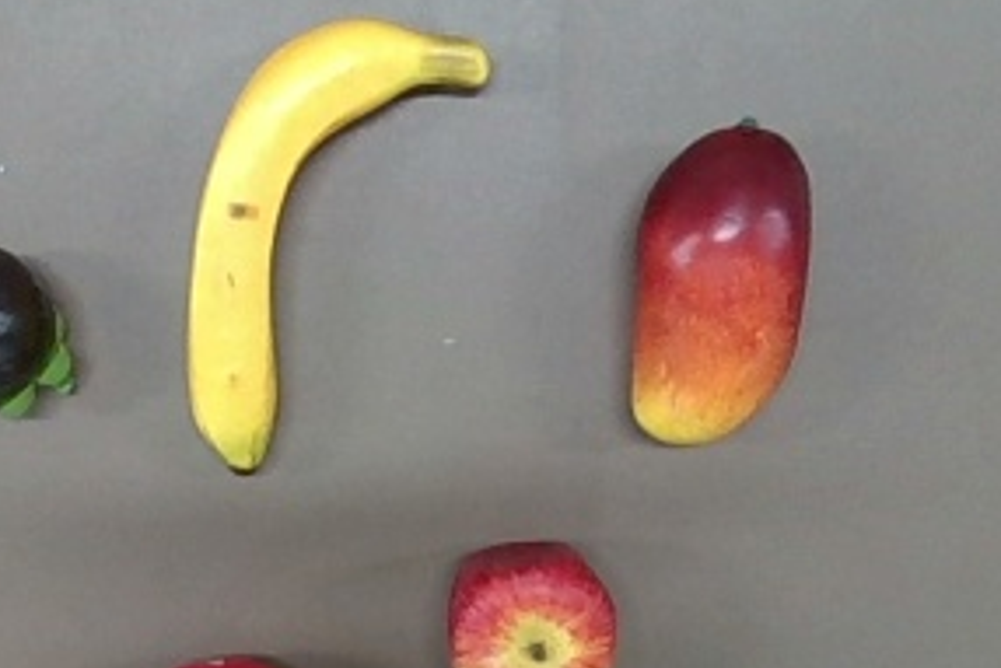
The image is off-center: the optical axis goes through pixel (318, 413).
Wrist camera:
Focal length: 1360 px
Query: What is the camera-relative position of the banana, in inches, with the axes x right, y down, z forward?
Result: (0.4, -5.1, 19.9)
